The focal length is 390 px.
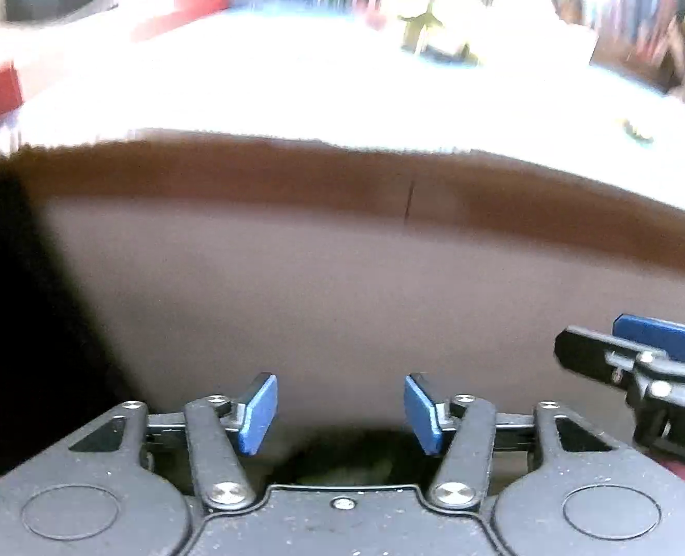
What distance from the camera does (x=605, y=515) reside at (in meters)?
0.04

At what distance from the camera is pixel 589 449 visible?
0.07 m

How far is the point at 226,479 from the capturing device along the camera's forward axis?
0.06m

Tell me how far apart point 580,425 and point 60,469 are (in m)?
0.12

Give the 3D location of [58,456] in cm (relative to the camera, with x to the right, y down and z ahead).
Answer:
(-5.8, 3.6, 5.7)

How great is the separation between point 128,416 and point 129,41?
0.44 m

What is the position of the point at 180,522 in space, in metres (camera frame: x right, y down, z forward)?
(-0.025, 0.037, 0.047)

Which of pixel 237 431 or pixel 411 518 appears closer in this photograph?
pixel 411 518

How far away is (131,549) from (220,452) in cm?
3.1

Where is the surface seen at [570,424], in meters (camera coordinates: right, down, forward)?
(0.058, 0.037, 0.081)

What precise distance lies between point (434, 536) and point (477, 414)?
4.5 centimetres

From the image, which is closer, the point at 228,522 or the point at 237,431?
the point at 228,522

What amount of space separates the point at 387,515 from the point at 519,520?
0.02 m

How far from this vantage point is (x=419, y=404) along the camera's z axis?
108 millimetres

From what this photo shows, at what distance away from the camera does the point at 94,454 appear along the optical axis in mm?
60

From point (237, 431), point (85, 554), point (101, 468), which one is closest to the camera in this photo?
point (85, 554)

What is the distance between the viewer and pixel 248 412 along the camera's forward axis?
9.8cm

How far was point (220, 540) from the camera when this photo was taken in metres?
0.04

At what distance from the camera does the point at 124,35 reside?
1.053ft

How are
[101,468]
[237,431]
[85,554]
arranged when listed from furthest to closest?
[237,431]
[101,468]
[85,554]

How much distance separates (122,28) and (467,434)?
1.567 feet

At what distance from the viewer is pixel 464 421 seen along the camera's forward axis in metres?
0.09

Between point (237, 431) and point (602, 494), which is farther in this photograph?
point (237, 431)
